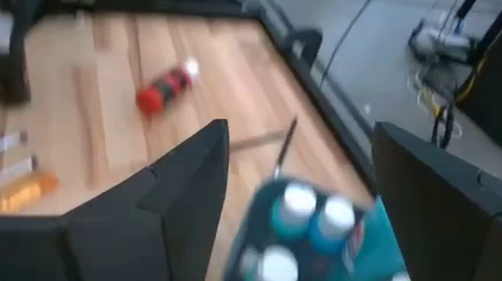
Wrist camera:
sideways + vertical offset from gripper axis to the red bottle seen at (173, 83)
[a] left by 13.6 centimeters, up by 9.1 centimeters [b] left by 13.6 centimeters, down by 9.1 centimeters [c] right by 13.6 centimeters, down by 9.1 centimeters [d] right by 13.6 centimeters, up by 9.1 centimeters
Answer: [b]
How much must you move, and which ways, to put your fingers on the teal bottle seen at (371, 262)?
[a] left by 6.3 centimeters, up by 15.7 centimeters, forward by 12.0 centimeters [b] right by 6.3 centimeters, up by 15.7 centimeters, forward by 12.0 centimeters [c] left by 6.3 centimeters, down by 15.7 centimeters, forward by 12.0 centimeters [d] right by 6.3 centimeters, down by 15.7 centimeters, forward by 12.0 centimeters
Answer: [d]
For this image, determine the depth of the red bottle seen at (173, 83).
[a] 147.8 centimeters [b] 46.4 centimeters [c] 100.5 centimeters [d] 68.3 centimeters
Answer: [b]
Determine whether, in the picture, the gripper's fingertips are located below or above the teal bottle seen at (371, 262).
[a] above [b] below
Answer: [a]
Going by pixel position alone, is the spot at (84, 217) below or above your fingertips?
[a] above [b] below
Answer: [b]
